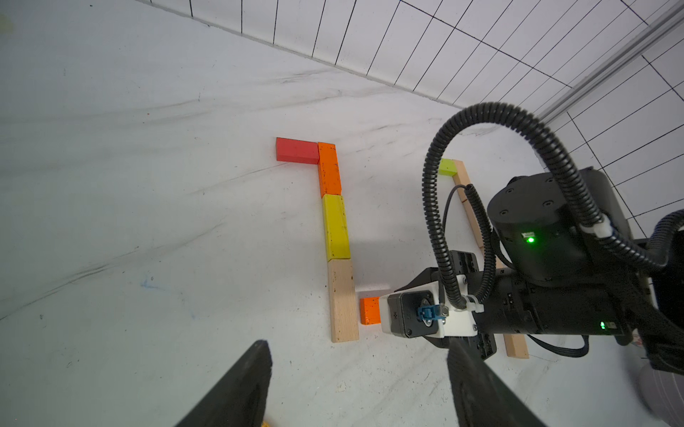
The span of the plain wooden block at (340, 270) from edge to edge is 3.2 cm.
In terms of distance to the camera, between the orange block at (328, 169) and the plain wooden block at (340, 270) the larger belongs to the orange block.
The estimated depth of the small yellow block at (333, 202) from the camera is 33.6 cm.
